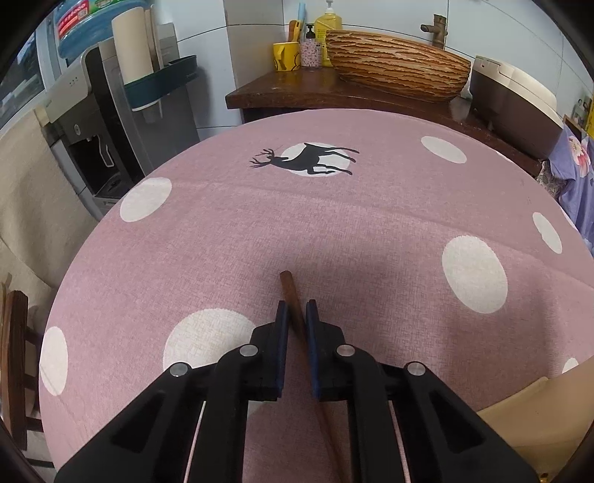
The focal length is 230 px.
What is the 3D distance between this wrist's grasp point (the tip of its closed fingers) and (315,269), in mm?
29

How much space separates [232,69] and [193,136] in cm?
25.2

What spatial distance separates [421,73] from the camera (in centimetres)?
29.6

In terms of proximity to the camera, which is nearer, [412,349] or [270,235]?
[412,349]

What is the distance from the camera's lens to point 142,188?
21.4 cm

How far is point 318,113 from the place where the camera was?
0.30 metres

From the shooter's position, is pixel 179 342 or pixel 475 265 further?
pixel 475 265

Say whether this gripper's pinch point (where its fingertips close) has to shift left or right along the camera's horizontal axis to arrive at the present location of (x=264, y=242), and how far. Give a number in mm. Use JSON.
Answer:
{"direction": "left", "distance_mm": 23}

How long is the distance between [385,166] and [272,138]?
13.6cm

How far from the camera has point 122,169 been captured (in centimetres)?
38.5

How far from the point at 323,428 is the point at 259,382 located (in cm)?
5.9

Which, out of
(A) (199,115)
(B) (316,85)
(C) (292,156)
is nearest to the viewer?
(C) (292,156)

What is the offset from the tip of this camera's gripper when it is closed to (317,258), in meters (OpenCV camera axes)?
(0.014, -0.029, 0.020)

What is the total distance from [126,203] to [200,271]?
0.15 meters

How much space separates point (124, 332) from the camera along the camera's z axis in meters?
0.12

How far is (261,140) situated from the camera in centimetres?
25.0

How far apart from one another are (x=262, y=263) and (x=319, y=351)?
0.08 metres

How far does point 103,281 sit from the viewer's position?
14.4 centimetres

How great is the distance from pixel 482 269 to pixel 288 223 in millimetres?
162

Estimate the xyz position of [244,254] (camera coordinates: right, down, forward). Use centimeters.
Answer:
(-3.6, 0.4, 15.5)

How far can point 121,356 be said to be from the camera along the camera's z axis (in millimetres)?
109

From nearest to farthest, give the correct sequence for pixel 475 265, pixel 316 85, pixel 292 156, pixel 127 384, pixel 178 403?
1. pixel 178 403
2. pixel 127 384
3. pixel 475 265
4. pixel 292 156
5. pixel 316 85

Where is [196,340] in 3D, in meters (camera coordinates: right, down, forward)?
(-0.061, 0.055, 0.119)

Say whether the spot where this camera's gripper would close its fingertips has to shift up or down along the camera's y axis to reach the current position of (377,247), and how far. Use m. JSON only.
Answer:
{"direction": "up", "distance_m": 0.036}

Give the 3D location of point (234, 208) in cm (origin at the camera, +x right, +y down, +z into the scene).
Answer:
(-5.2, -3.3, 18.2)

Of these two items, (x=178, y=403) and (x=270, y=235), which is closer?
(x=178, y=403)

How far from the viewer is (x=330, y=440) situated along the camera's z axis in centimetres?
8.5
